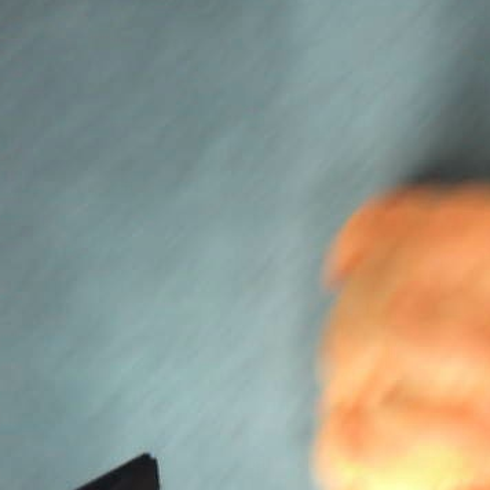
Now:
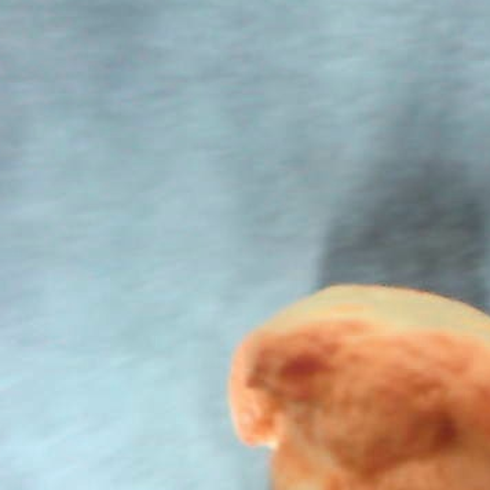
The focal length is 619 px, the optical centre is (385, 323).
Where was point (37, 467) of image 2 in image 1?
[173, 388]
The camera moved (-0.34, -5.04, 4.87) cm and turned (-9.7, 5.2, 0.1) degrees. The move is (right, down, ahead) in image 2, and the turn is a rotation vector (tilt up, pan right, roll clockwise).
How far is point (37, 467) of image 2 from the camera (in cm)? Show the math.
Match in image 1: (173, 388)
Lens distortion: small
Without the rotation = (173, 388) rotated by (9.7, -5.2, -0.1) degrees = (109, 284)
Shift in y = 284 − 467 = -183 px
Pixels from centre = 284 − 323 = -39 px
Depth = (focal length × move down − pixels from centre × move ahead) / shift = (619 × (-5.04) − (-39) × 4.87) / (-183) = (-3119.76 − (-189.93)) / (-183) = -2929.83 / (-183) = 16.0 cm
